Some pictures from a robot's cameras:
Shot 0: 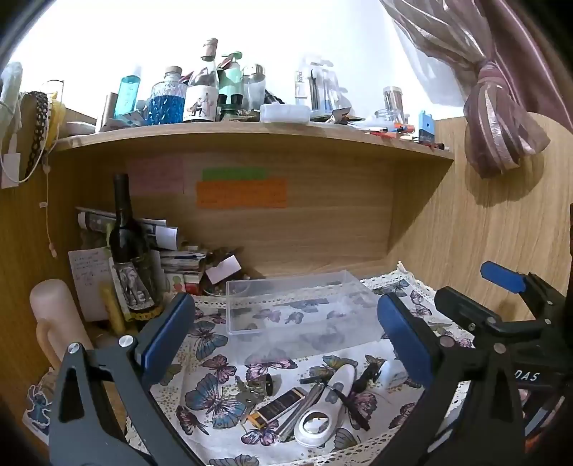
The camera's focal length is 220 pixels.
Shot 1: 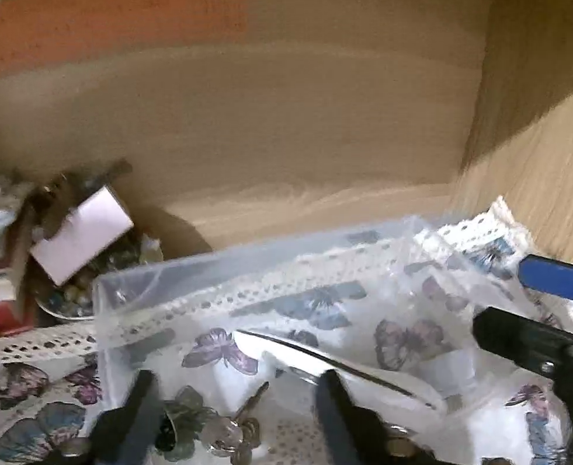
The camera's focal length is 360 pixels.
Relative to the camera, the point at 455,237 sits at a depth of 398 mm.
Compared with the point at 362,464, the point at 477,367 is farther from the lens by 183 mm.
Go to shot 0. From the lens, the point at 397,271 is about 546 mm away.
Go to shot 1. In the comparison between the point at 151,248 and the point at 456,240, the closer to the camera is the point at 151,248.
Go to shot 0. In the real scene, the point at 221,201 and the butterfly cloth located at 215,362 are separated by 333 mm, point to point.
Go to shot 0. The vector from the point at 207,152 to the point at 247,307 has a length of 344 mm.
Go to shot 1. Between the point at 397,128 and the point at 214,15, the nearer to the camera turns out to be the point at 214,15.
